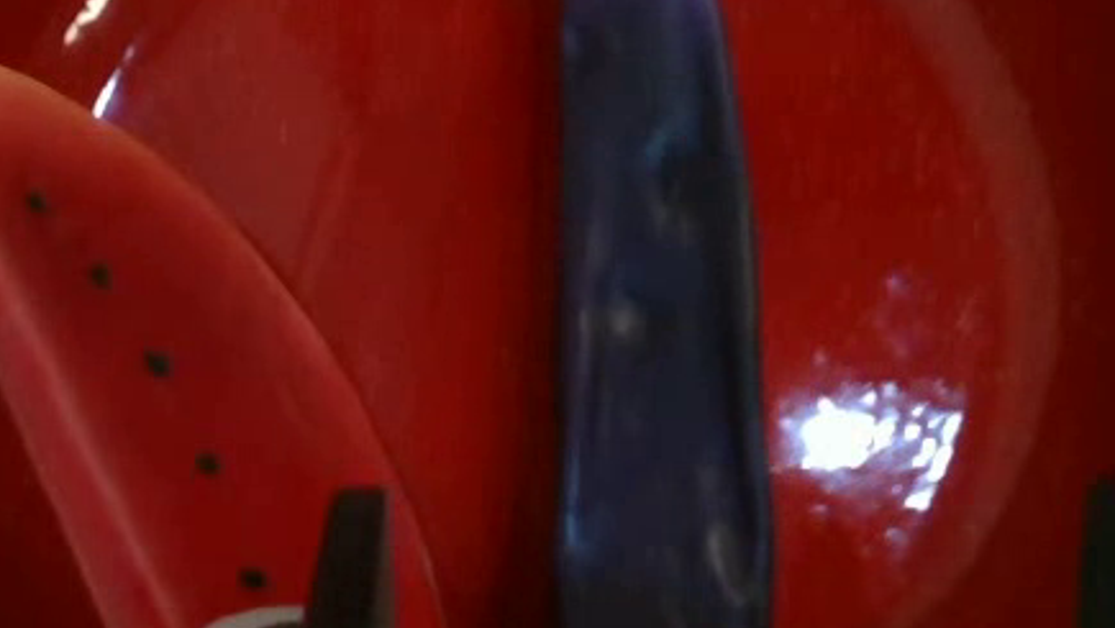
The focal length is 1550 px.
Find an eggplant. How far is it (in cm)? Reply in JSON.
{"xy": [647, 237], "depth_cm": 25.6}
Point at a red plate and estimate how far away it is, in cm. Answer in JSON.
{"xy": [954, 157], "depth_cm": 28.5}
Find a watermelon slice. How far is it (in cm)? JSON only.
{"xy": [111, 337], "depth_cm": 23.7}
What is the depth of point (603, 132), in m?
0.262
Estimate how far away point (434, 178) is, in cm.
30.0
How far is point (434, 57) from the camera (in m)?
0.305
